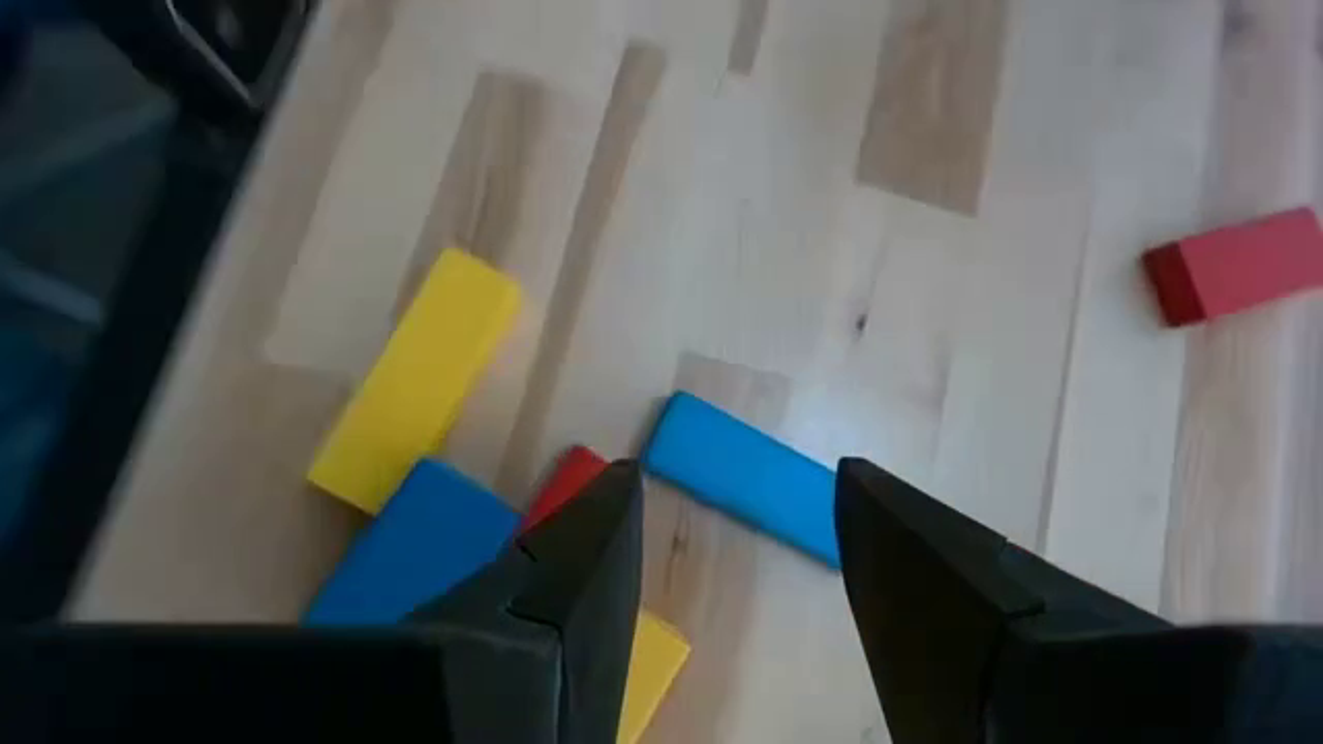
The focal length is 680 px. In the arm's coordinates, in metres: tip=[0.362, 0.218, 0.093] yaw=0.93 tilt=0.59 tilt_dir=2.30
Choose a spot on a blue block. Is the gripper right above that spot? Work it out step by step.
Blue block: pixel (710, 453)
Where the gripper would land: (664, 507)
Gap right in the image ≈ 0.011 m
Gap up in the image ≈ 0.015 m
Image right, in the arm's axes = (cos(yaw), sin(yaw)) = (cos(0.93), sin(0.93)) = (0.598, 0.802)
Image up, in the arm's axes = (-sin(yaw), cos(yaw)) = (-0.802, 0.598)
Move = gap right · image right + gap up · image up = 0.011 · (0.598, 0.802) + 0.015 · (-0.802, 0.598) = (-0.005, 0.018) m
Goal = tip + move = (0.362, 0.218) + (-0.005, 0.018) = (0.357, 0.236) m
Length of the move = √((-0.005)² + 0.018²) = 0.019 m
Lined up (within 0.02 m)? 0.019 < 0.02, so yes
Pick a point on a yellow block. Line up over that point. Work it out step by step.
Yellow block: pixel (402, 412)
Where the gripper would land: (664, 507)
Gap right in the image ≈ -0.074 m
Gap up in the image ≈ 0.024 m
Image right, in the arm's axes = (cos(yaw), sin(yaw)) = (cos(0.93), sin(0.93)) = (0.598, 0.802)
Image up, in the arm's axes = (-sin(yaw), cos(yaw)) = (-0.802, 0.598)
Move = gap right · image right + gap up · image up = -0.074 · (0.598, 0.802) + 0.024 · (-0.802, 0.598) = (-0.064, -0.045) m
Goal = tip + move = (0.362, 0.218) + (-0.064, -0.045) = (0.298, 0.173) m
Length of the move = √((-0.064)² + (-0.045)²) = 0.078 m
Lined up already (within 0.02 m)? 0.078 ≥ 0.02, so no
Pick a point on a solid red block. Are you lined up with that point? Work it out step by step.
Solid red block: pixel (1243, 265)
Where the gripper would land: (664, 507)
Gap right in the image ≈ 0.201 m
Gap up in the image ≈ 0.084 m
Image right, in the arm's axes = (cos(yaw), sin(yaw)) = (cos(0.93), sin(0.93)) = (0.598, 0.802)
Image up, in the arm's axes = (-sin(yaw), cos(yaw)) = (-0.802, 0.598)
Move = gap right · image right + gap up · image up = 0.201 · (0.598, 0.802) + 0.084 · (-0.802, 0.598) = (0.053, 0.211) m
Goal = tip + move = (0.362, 0.218) + (0.053, 0.211) = (0.415, 0.429) m
Length of the move = √(0.053² + 0.211²) = 0.218 m
Lined up (within 0.02 m)? 0.218 ≥ 0.02, so no
